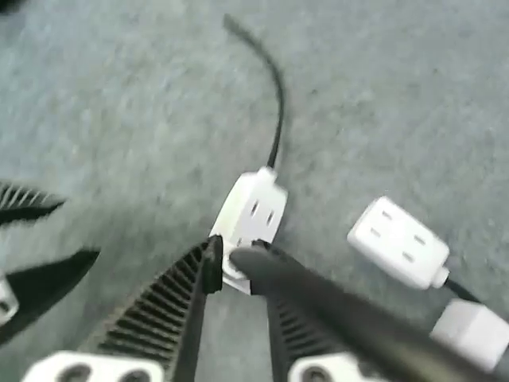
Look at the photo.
I'm wondering whether the slotted socket at pixel column 394, row 243 is less wide than 8 cm. Yes or no?
=> Yes
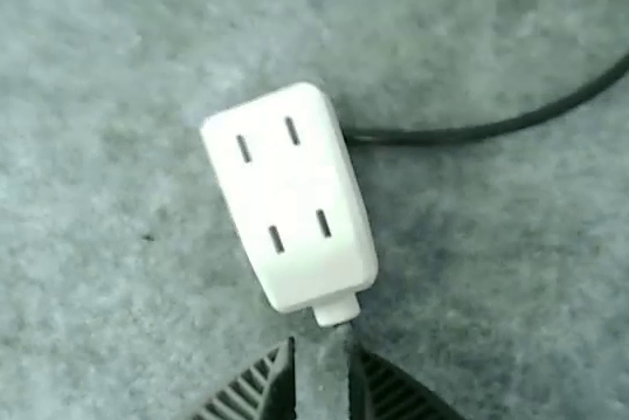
I'm wondering whether the outlet block at pixel column 292, row 197 is less wide than 4.5 cm. Yes or no?
=> Yes
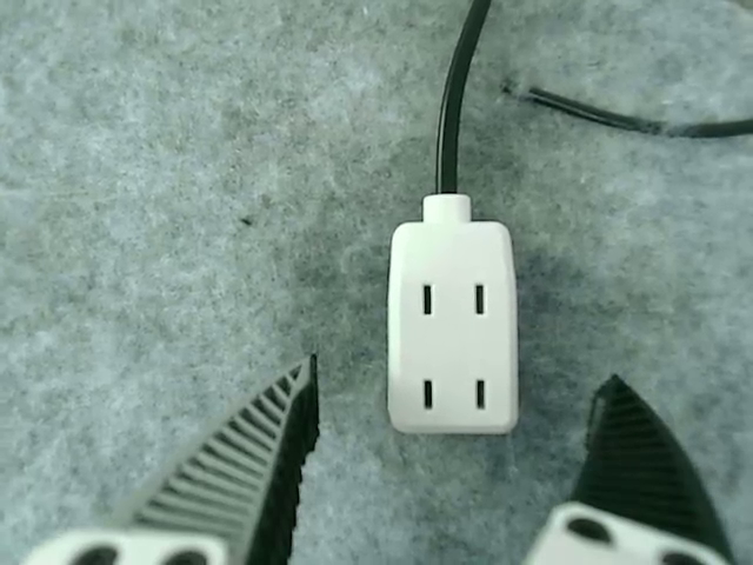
I'm wondering whether the socket at pixel column 453, row 324 is less wide than 5 cm. Yes or no?
=> Yes
